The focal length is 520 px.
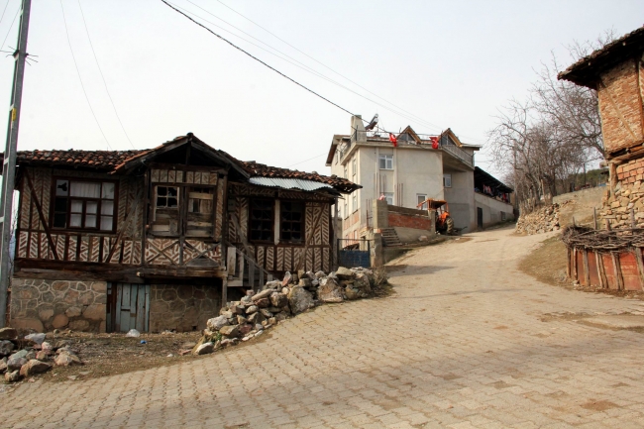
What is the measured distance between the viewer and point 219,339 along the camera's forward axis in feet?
36.7

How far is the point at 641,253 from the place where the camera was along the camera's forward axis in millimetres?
13008

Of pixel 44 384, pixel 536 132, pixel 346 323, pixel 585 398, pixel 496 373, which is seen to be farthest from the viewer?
pixel 536 132

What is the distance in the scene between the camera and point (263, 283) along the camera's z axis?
15344mm

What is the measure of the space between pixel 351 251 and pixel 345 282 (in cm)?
686

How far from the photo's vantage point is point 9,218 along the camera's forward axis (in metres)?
10.6

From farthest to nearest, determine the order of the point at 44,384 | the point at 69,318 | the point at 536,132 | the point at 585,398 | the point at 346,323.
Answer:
the point at 536,132, the point at 69,318, the point at 346,323, the point at 44,384, the point at 585,398

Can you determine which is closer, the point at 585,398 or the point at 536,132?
the point at 585,398

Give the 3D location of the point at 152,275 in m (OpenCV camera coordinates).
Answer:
(-4.90, 1.77, 14.85)

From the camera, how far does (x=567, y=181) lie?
38.8 meters

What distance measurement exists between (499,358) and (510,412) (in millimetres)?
2305

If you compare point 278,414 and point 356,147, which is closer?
point 278,414

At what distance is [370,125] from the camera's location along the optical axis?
3859cm

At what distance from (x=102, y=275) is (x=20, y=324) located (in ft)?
8.13

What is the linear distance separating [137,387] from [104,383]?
0.94 metres

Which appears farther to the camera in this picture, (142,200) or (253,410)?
(142,200)

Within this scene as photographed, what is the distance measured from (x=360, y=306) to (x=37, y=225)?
31.3ft

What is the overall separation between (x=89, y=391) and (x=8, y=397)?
4.46ft

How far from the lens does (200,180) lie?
15227 mm

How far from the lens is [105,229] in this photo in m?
15.2

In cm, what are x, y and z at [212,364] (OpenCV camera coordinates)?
(-203, 277, 955)

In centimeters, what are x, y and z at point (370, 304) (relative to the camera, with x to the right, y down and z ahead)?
(120, 225, 1288)

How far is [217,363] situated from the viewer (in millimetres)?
9578
